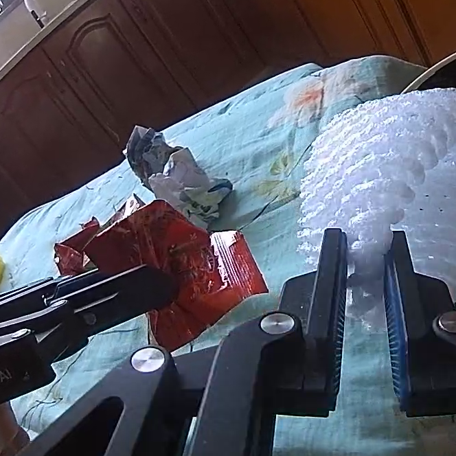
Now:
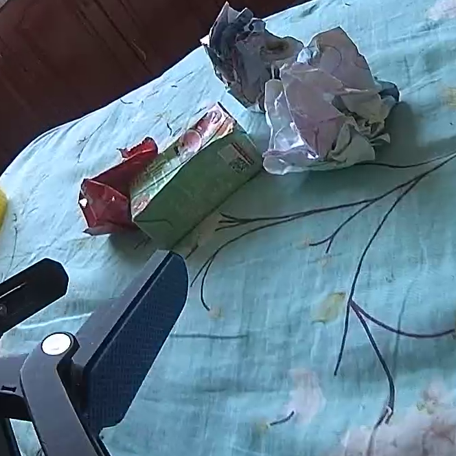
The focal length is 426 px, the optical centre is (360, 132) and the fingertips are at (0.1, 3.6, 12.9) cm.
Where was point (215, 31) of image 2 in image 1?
[130, 145]
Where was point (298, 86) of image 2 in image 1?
[159, 187]
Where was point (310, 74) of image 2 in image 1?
[164, 180]
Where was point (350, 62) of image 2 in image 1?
[191, 171]
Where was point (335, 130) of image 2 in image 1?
[181, 212]
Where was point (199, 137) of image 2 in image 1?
[120, 217]
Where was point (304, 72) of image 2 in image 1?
[162, 179]
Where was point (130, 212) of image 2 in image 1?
[83, 265]
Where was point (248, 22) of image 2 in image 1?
[152, 138]
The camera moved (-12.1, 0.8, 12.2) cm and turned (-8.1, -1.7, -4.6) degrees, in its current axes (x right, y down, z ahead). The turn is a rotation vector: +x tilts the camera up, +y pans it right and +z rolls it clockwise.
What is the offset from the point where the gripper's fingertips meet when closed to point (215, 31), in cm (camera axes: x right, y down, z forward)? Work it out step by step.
Match in image 1: (130, 145)
Lens distortion: too large to triangulate
Depth ≈ 26.9 cm
Right of the camera ≈ -9.8 cm
Down from the camera ≈ -6.8 cm
From the fingertips = (right, down, depth) - fingertips = (-9.8, -6.8, 26.9) - (0.1, 3.6, 12.9) = (-9.9, -10.4, 14.0) cm
Between the fingers? no
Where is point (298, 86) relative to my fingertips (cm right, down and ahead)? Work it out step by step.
Match in image 1: (159, 187)
Lens distortion: too large to triangulate
Depth ≈ 19.3 cm
Right of the camera = (x - centre x) × depth / focal length = (298 - 360) × 19.3 / 426 = -2.8 cm
Down from the camera = (y - centre y) × depth / focal length = (86 - 132) × 19.3 / 426 = -2.1 cm
From the fingertips = (right, down, depth) - fingertips = (-2.8, -2.1, 19.3) - (0.1, 3.6, 12.9) = (-2.9, -5.7, 6.4) cm
Between the fingers? no
